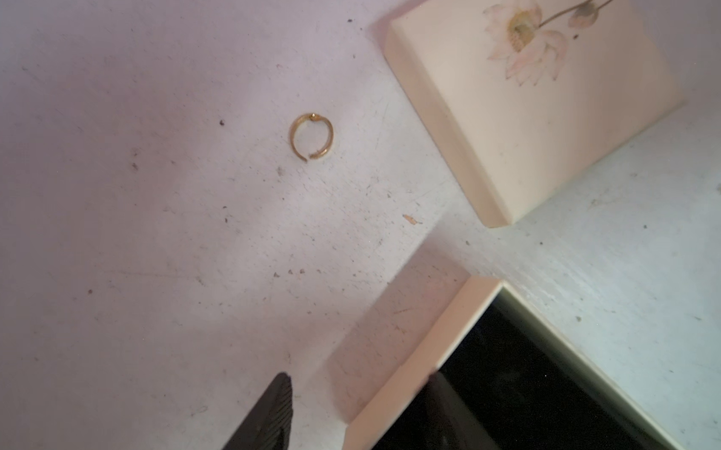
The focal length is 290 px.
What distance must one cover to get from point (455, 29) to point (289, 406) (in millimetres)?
141

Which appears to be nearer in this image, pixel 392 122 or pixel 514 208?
pixel 514 208

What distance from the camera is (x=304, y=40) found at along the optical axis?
0.129 m

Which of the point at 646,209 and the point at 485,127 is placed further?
the point at 646,209

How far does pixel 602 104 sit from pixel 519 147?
36 millimetres

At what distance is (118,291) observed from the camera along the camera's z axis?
12.0 cm

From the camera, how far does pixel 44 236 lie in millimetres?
120

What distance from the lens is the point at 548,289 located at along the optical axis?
12.8 centimetres

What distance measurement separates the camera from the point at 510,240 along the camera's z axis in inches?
5.06

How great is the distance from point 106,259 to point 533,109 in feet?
0.601

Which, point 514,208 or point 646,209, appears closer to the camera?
point 514,208

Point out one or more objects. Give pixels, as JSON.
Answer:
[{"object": "gold-toned ring", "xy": [311, 136]}]

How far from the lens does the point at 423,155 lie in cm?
12.9

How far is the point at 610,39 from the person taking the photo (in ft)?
0.370

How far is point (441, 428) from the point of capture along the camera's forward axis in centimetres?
8.1

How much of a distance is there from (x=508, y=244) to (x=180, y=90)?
0.159 metres

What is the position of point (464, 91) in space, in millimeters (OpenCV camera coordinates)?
(40, -47, 110)

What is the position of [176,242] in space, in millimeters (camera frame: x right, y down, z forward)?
(-79, 7, 122)
